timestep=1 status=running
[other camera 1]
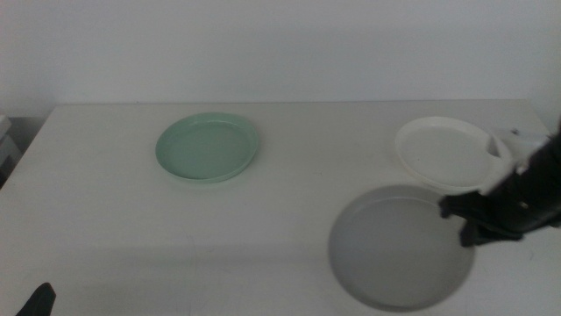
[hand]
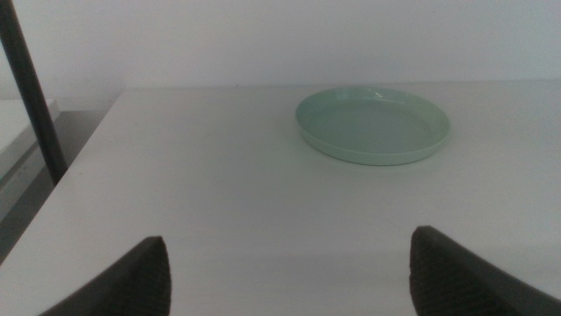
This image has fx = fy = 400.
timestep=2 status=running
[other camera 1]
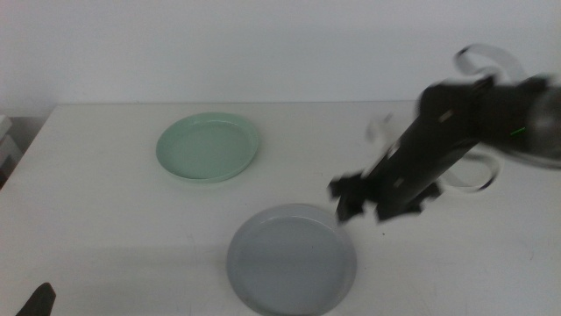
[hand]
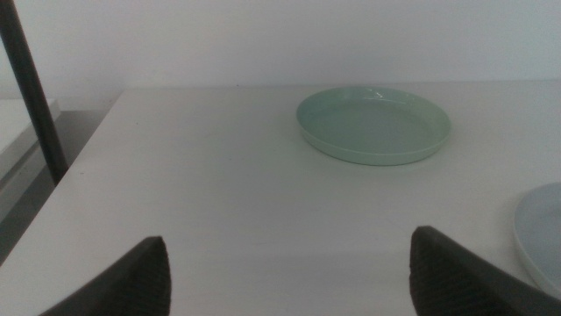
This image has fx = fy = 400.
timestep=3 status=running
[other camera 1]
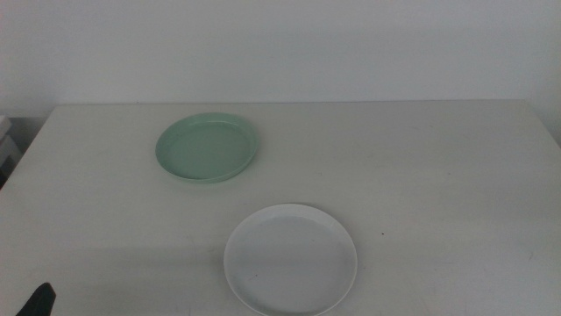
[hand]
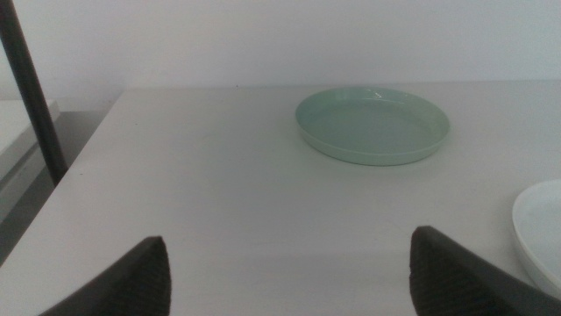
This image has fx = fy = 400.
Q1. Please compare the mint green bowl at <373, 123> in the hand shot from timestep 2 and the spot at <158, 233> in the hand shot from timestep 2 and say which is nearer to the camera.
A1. the spot at <158, 233> in the hand shot from timestep 2

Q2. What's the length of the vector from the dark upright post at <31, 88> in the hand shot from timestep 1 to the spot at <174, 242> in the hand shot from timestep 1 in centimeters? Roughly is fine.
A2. 21 cm

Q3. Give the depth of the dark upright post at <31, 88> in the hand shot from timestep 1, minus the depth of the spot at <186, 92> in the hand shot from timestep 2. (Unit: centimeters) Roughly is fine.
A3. -24 cm

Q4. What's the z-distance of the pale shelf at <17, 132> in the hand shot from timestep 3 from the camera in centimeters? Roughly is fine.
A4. 50 cm

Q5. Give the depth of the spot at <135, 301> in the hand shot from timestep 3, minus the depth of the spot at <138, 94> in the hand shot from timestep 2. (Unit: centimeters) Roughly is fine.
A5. -52 cm

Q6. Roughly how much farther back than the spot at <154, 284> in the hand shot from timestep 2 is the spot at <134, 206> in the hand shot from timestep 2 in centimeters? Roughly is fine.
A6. 28 cm

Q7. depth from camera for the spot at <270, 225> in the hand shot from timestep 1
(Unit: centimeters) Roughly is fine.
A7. 35 cm

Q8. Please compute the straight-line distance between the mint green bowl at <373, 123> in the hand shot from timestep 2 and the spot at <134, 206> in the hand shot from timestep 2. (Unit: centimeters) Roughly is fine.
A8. 31 cm

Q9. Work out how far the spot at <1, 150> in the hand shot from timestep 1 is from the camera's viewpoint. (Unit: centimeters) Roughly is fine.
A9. 46 cm

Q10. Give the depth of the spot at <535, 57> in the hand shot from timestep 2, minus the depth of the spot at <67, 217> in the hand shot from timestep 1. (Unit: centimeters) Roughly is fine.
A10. 25 cm

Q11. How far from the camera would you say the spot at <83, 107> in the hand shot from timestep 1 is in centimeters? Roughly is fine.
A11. 64 cm

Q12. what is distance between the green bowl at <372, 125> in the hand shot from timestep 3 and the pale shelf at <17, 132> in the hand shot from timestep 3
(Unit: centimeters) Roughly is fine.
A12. 45 cm

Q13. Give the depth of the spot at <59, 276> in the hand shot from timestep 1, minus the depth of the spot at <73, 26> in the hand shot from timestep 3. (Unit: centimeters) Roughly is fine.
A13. -26 cm

